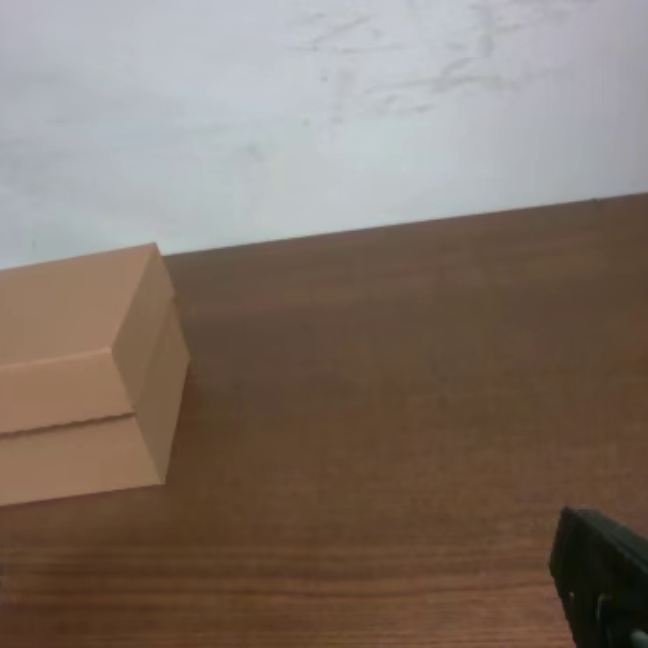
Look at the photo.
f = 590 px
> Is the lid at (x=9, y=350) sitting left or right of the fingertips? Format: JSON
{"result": "left"}
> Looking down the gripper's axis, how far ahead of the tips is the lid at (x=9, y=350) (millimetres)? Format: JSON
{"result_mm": 202}
